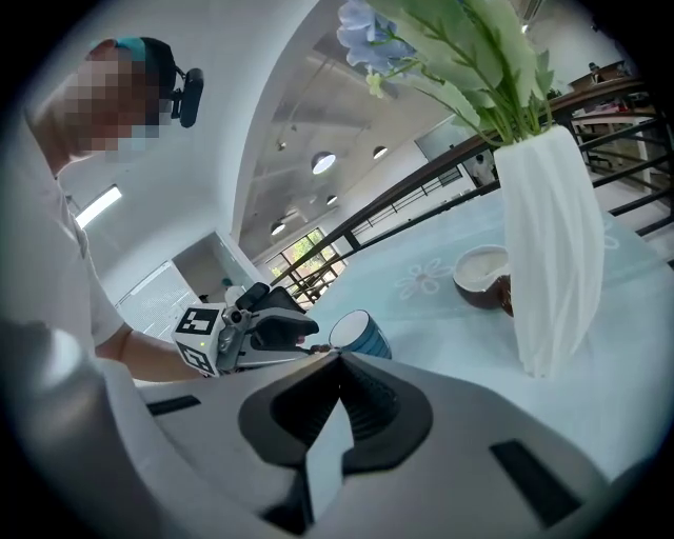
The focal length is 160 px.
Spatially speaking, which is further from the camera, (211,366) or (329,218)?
(329,218)

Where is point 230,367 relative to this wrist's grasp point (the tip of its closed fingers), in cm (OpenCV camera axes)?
(-13.1, 6.8, 5.2)

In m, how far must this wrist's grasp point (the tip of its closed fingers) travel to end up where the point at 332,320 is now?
0.41

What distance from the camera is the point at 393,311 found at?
35.4 cm

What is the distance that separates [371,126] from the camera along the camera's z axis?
4.08m

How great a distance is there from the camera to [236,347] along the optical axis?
0.18m

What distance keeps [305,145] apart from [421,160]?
12.476 feet

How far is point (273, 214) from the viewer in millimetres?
5021

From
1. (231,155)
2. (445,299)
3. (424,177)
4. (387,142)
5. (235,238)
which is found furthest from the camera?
(387,142)

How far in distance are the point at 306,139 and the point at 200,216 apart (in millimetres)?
2971

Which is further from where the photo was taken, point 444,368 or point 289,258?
point 289,258

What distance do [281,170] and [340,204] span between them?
9.317 feet

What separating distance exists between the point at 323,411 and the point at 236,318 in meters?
0.20

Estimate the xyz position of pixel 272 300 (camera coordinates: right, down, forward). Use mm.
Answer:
(-641, 274, 1430)

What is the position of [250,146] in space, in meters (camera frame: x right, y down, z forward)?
(-0.865, -1.207, 1.181)

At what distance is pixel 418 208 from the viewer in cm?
489.4

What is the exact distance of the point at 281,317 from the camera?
23.6 cm

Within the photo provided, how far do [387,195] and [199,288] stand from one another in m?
3.90

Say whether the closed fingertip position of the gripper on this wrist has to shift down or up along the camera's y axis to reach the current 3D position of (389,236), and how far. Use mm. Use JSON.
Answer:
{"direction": "up", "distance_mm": 266}

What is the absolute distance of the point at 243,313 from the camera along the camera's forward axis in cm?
22.6

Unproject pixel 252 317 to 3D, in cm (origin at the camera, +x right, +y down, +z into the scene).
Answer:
(-14.4, 7.5, 23.8)

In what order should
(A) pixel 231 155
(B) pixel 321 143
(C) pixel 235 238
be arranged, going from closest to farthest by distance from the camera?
1. (A) pixel 231 155
2. (C) pixel 235 238
3. (B) pixel 321 143

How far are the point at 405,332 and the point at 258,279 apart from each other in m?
2.79

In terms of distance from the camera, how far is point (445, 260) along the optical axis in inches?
14.45

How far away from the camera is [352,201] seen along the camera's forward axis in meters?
5.93

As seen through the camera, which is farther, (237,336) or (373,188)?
(373,188)

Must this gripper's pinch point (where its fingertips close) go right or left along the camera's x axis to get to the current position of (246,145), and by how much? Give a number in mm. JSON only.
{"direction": "left", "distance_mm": 873}
